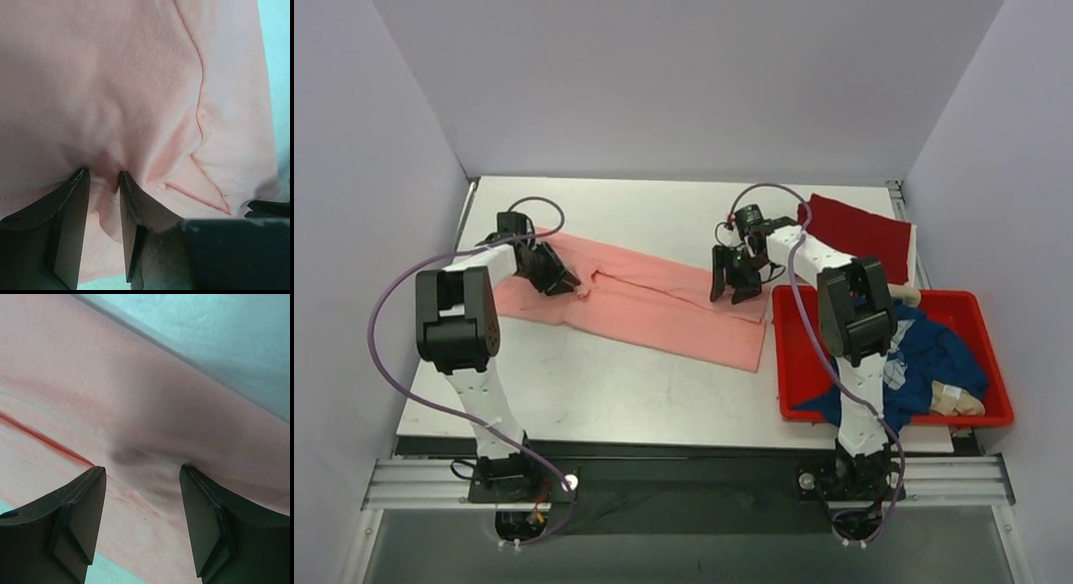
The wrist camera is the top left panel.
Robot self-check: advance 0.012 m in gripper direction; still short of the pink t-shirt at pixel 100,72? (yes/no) Yes.
